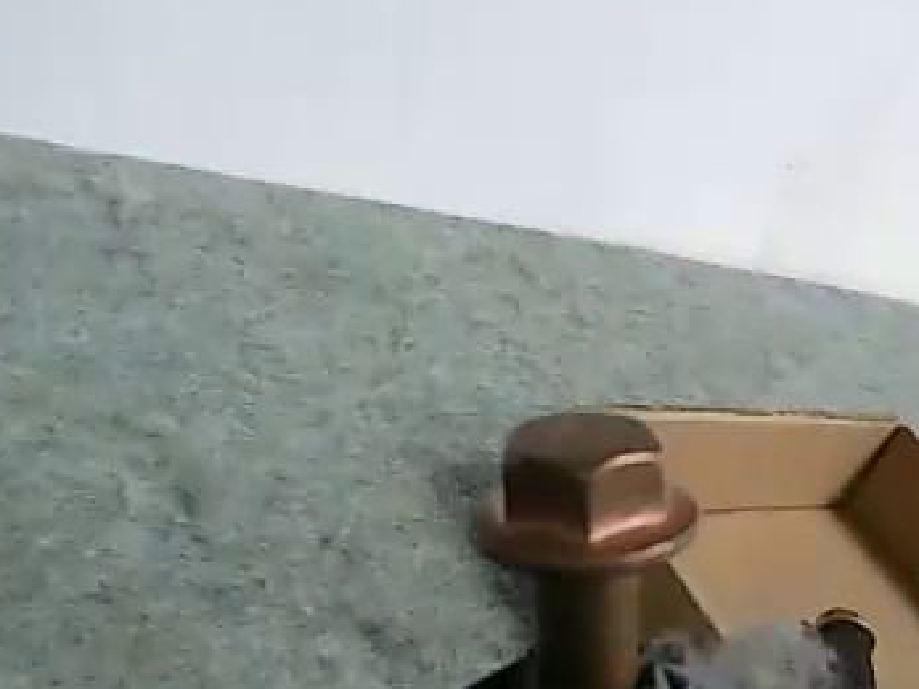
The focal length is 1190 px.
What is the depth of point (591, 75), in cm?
48.0
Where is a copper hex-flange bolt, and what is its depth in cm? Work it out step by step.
Location: (583, 515)
Endpoints: (478, 525), (636, 585)
Apparent size = sqrt((636 - 478)**2 + (585 - 525)**2) = 169 px
Physical size ~ 1.6 cm
Depth = focal length * physical size / apparent size = 1190 * 1.6 / 169 = 11.3 cm
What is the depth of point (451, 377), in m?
0.40
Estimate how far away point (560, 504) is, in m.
0.10
